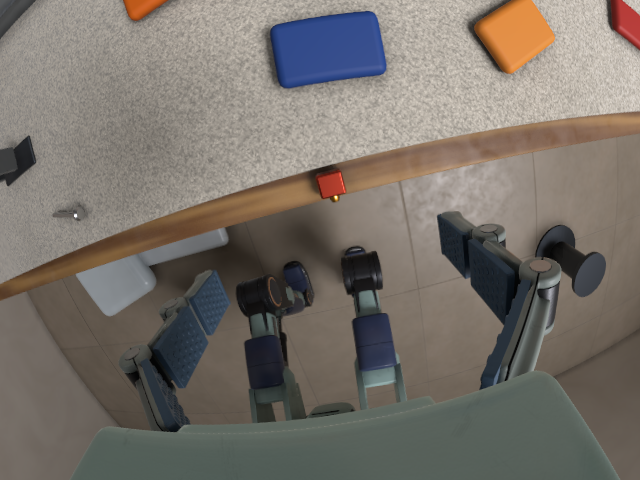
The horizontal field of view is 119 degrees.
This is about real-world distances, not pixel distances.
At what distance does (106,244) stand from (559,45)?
0.721 m

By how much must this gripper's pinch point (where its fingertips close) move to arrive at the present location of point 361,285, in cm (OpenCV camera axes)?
(9.3, 9.2, 54.3)

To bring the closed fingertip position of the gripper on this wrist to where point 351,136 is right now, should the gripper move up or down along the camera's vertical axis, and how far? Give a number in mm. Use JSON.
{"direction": "up", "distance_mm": 131}

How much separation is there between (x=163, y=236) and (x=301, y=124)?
240mm

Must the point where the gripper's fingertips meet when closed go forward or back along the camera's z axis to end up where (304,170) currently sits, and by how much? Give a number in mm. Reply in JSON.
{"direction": "forward", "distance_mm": 180}

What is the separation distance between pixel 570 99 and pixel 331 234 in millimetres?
940

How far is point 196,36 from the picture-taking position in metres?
0.292

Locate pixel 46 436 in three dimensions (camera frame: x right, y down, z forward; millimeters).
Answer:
(-1731, 1243, 1113)

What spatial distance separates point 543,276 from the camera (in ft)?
0.270

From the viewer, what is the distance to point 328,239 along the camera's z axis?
117.7cm

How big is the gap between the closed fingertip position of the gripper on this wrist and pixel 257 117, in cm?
23.4

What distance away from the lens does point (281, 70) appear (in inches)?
11.44

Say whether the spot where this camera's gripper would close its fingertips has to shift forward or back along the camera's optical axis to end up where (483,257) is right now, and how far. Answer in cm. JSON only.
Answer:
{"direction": "back", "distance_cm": 5.9}

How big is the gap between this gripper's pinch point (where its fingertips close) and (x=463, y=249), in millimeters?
73

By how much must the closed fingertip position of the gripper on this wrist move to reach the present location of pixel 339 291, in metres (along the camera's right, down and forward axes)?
(0.076, 0.198, 1.086)

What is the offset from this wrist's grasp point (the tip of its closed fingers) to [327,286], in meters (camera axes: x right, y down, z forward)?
(0.026, 0.175, 1.079)

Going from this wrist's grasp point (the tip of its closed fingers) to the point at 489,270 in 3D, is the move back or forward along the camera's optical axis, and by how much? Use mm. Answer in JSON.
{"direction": "back", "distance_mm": 64}

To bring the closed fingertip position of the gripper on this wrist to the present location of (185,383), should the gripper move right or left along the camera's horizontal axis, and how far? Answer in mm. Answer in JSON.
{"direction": "left", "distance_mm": 64}

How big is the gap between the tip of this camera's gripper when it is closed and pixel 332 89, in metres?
0.233

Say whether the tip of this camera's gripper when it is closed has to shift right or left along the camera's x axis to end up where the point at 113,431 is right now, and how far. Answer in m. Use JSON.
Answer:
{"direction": "left", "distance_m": 0.049}
